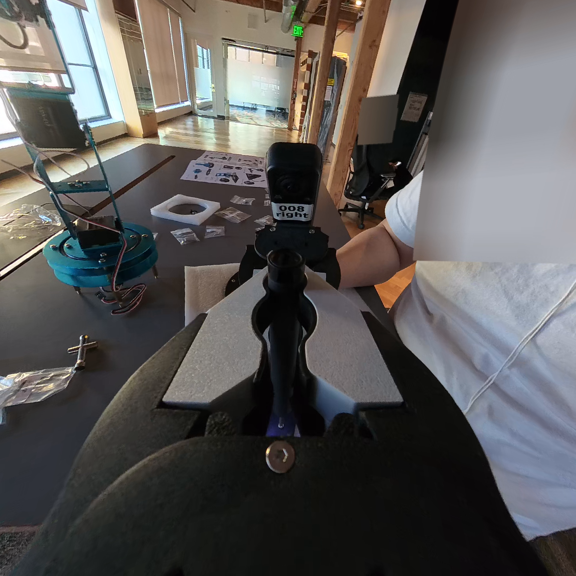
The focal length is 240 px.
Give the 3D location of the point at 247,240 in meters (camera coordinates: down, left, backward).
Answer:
(-0.103, 0.087, -0.522)

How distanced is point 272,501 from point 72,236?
38.3 cm

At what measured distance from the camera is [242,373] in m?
0.072

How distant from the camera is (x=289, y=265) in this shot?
10.3 cm

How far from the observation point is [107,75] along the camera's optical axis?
4.794 m

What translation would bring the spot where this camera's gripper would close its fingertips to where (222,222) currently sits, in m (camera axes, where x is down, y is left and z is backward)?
(-0.140, 0.154, -0.417)

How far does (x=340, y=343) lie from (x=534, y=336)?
244mm

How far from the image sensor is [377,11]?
2095 mm

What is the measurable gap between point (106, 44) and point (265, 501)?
7205 millimetres

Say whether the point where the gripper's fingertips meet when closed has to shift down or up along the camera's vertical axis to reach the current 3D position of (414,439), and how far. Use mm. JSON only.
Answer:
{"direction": "down", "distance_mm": 50}

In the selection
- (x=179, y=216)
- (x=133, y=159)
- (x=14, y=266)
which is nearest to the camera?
(x=14, y=266)

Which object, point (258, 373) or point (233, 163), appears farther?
point (233, 163)

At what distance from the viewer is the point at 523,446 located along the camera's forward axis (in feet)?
0.775

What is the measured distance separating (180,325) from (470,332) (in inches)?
13.79

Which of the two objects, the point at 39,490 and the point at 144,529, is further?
the point at 39,490

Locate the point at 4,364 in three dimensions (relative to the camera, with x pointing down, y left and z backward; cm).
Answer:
(8.2, 30.2, -25.7)

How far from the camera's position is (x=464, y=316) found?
0.892ft

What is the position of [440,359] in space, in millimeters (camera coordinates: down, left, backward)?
(86, -183, -290)

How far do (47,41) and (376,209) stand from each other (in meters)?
3.945

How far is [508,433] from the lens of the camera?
24.1 cm

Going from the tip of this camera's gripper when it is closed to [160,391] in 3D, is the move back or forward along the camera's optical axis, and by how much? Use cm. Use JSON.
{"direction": "back", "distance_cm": 8.6}

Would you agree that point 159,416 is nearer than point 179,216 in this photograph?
Yes

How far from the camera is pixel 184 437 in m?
0.057

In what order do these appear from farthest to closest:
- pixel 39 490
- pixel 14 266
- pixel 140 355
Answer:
pixel 14 266 > pixel 140 355 > pixel 39 490

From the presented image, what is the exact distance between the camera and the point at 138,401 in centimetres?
6.5

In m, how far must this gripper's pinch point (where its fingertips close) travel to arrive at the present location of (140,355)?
0.236

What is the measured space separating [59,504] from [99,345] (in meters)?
0.300
